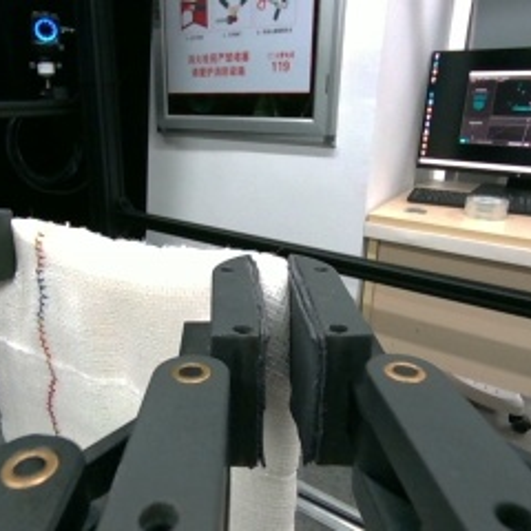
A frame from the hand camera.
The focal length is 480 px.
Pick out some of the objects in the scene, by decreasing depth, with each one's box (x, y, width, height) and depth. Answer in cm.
framed poster: [155, 0, 188, 144], 132.5 cm
clear tape roll: [465, 195, 44, 26], 122.3 cm

